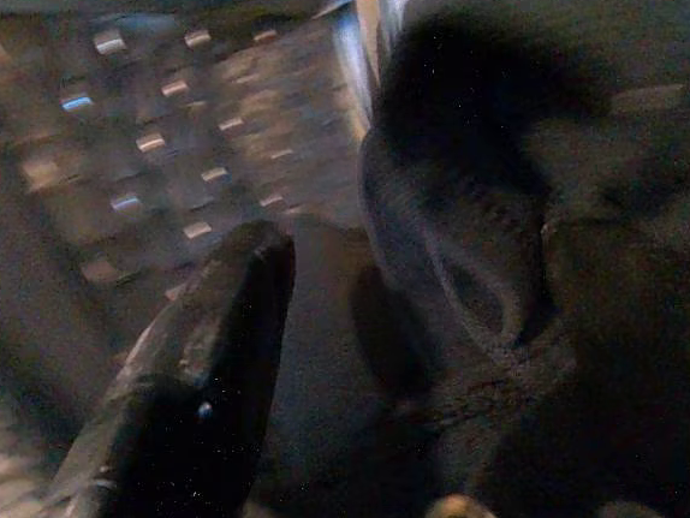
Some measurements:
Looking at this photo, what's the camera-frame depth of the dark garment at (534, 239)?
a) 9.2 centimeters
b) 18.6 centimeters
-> a) 9.2 centimeters
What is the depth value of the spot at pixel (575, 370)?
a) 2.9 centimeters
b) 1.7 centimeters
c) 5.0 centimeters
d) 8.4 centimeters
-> d) 8.4 centimeters
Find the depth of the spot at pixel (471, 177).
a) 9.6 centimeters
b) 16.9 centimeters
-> a) 9.6 centimeters
